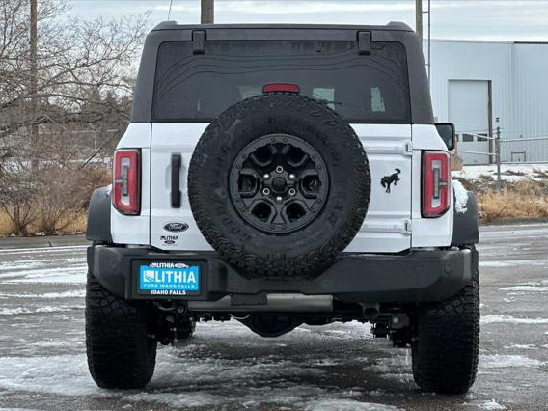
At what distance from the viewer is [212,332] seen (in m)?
9.52

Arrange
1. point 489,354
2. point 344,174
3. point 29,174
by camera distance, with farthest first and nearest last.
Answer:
point 29,174, point 489,354, point 344,174

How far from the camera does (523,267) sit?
49.7 feet

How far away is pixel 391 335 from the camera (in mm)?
7314

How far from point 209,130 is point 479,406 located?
215cm

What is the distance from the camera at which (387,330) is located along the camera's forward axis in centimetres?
714

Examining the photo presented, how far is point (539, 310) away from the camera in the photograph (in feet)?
35.5

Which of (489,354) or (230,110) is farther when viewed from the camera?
(489,354)

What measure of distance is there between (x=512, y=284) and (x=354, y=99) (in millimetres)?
7118

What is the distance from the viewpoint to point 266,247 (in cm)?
586

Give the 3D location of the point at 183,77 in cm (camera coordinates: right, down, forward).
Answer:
(-52, -73, 665)

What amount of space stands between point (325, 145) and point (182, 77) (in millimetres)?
1156

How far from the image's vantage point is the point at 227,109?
6064 mm

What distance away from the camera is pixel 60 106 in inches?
912

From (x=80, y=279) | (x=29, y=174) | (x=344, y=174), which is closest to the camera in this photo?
(x=344, y=174)

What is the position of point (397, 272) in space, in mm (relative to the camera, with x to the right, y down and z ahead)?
(657, 356, 6157)

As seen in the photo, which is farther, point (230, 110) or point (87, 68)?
point (87, 68)

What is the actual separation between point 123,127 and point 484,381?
57.6 feet

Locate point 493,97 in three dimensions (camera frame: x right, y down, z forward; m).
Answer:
(9.99, -4.90, 52.90)

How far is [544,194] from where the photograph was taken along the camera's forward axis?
31.7 metres

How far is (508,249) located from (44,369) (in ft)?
39.4

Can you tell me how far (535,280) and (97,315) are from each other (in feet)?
26.4

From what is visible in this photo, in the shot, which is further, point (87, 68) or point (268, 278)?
point (87, 68)
